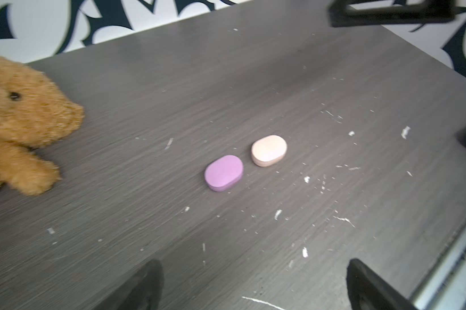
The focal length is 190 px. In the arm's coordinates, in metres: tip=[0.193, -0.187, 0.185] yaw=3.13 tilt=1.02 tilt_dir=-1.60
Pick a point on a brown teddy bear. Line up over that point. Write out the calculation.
Brown teddy bear: pixel (26, 103)
Spot straight below the gripper: (245, 282)
Offset right in the image ≈ -0.311 m
Offset up in the image ≈ 0.202 m
Image right, in the arm's axes = (cos(yaw), sin(yaw)) = (cos(3.13), sin(3.13)) = (-1.000, 0.012)
Image up, in the arm's axes = (-sin(yaw), cos(yaw)) = (-0.012, -1.000)
Move = offset right * image right + offset up * image up = -0.311 * (-1.000, 0.012) + 0.202 * (-0.012, -1.000) = (0.309, -0.206) m
Target = tip + move = (0.193, -0.187) + (0.309, -0.206) = (0.502, -0.393) m
Length of the move = sqrt(0.309^2 + (-0.206)^2) = 0.371 m
Lined up to begin with (within 0.02 m)? 0.371 >= 0.02, so no
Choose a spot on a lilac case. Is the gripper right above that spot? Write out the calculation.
Lilac case: pixel (223, 173)
Spot straight below the gripper: (245, 282)
Offset right in the image ≈ -0.035 m
Offset up in the image ≈ 0.132 m
Image right, in the arm's axes = (cos(yaw), sin(yaw)) = (cos(3.13), sin(3.13)) = (-1.000, 0.012)
Image up, in the arm's axes = (-sin(yaw), cos(yaw)) = (-0.012, -1.000)
Move = offset right * image right + offset up * image up = -0.035 * (-1.000, 0.012) + 0.132 * (-0.012, -1.000) = (0.033, -0.132) m
Target = tip + move = (0.193, -0.187) + (0.033, -0.132) = (0.226, -0.319) m
Length of the move = sqrt(0.033^2 + (-0.132)^2) = 0.136 m
Lined up (within 0.02 m)? 0.136 >= 0.02, so no
